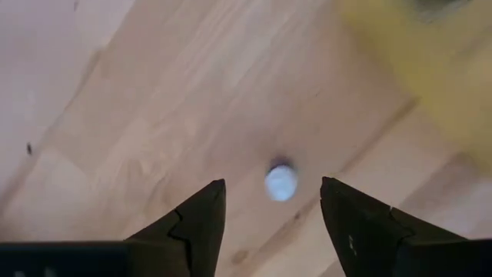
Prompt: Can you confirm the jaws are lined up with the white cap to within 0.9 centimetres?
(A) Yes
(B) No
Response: B

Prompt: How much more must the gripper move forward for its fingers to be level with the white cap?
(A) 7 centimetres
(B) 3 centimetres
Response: B

